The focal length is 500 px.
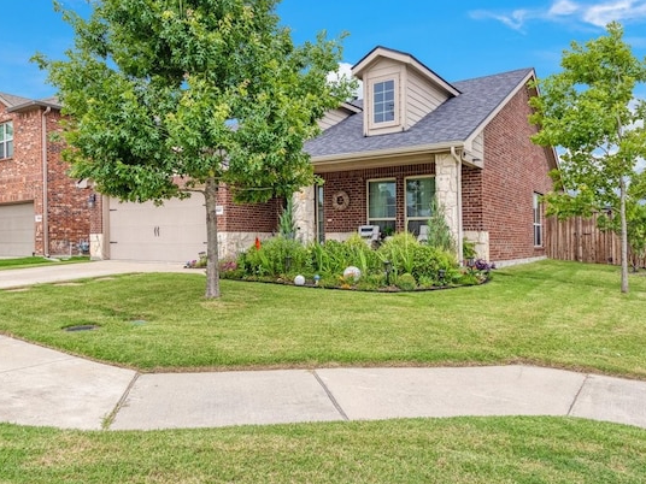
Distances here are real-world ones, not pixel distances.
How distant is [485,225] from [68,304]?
9.45 meters

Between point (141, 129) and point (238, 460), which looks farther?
point (141, 129)

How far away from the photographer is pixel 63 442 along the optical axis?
2.98 metres

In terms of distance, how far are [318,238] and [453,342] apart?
9.46 meters

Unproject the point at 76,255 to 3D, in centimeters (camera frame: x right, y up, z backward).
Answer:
(-996, -56, -1992)

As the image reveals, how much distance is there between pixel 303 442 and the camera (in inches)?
118

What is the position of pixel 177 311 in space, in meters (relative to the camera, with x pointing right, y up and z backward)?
(-2.18, -1.04, -7.41)

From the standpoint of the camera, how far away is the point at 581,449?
297 cm

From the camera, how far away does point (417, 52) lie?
1444 centimetres

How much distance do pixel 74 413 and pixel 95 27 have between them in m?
6.40

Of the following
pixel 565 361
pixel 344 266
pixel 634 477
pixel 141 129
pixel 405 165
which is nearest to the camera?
pixel 634 477

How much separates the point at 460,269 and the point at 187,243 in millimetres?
8831

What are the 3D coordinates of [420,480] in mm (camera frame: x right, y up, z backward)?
(496, -1223, -2547)

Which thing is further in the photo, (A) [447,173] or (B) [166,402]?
(A) [447,173]

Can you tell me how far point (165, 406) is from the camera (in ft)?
12.2

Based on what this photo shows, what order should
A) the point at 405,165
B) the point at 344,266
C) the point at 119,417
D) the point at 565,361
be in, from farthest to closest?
the point at 405,165, the point at 344,266, the point at 565,361, the point at 119,417

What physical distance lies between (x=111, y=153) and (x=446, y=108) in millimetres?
10184

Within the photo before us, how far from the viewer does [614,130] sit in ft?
30.8

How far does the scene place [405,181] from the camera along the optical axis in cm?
1350

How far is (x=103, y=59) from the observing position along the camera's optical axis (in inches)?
313

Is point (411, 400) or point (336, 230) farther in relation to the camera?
point (336, 230)

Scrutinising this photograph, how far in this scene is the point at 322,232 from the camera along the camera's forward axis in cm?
1488

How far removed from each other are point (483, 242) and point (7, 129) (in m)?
19.7
